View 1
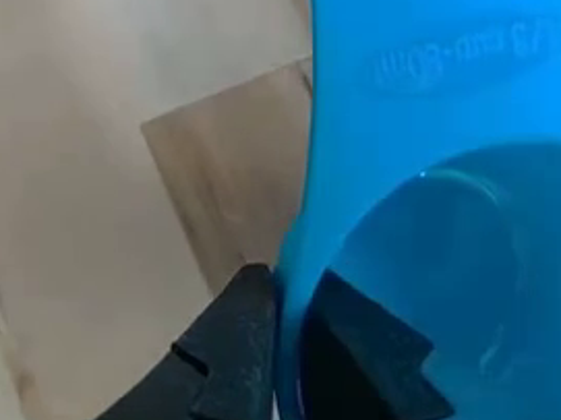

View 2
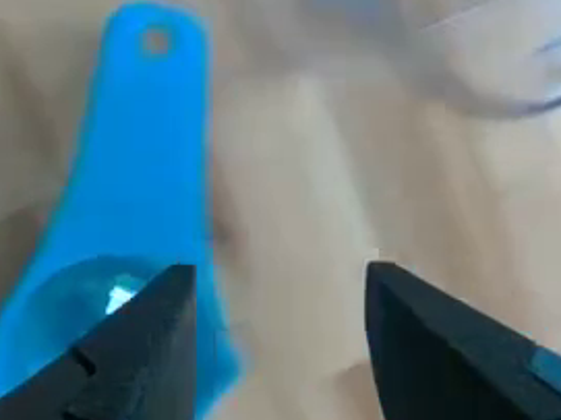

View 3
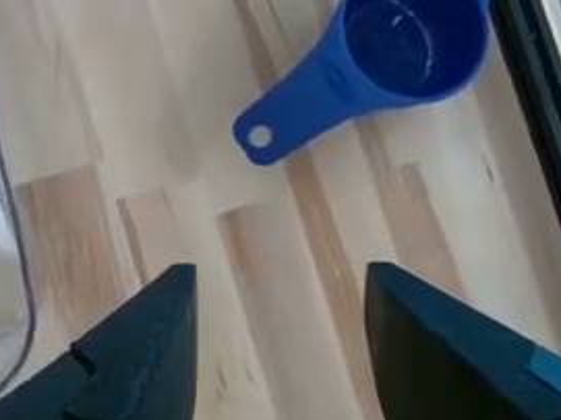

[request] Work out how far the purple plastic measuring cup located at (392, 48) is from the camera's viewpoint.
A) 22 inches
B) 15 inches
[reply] B
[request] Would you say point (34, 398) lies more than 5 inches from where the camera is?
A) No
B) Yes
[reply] A
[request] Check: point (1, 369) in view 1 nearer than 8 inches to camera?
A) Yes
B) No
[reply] A
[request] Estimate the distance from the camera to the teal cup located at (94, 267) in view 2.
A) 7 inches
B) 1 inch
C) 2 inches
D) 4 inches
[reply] A
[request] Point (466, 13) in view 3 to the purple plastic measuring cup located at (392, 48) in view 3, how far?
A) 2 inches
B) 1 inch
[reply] A
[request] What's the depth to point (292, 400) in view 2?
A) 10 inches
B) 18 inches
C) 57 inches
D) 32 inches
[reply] A
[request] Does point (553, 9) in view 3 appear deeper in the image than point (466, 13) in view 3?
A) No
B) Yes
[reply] B
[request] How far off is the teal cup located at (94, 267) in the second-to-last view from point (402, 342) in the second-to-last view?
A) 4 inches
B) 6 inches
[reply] A
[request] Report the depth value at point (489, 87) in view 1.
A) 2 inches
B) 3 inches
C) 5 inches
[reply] B
